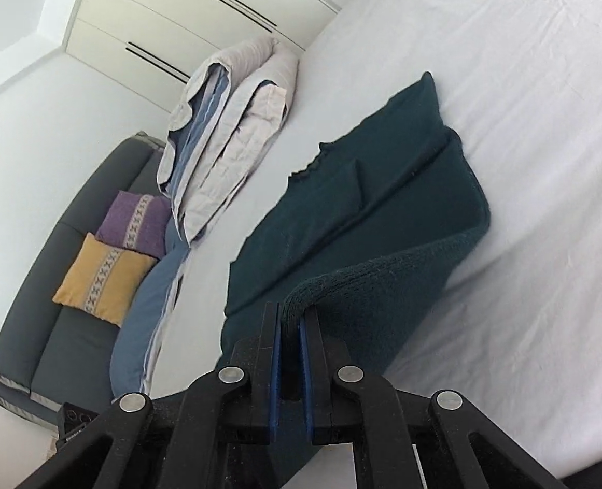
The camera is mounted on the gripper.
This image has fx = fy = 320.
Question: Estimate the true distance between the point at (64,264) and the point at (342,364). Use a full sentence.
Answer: From the point at (64,264) to the point at (342,364) it is 1.94m.

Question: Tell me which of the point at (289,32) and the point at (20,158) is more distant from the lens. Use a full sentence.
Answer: Of the pair the point at (289,32) and the point at (20,158), the one farther out is the point at (289,32).

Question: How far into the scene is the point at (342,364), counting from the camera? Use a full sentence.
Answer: The camera is separated from the point at (342,364) by 0.09m.

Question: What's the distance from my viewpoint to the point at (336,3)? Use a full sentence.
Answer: From where the picture was taken, the point at (336,3) is about 2.28m away.

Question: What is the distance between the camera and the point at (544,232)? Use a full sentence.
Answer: The distance between the lens and the point at (544,232) is 0.20m.

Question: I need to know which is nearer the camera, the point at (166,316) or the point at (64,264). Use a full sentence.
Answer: Depth-wise, of the point at (166,316) and the point at (64,264), the nearer is the point at (166,316).

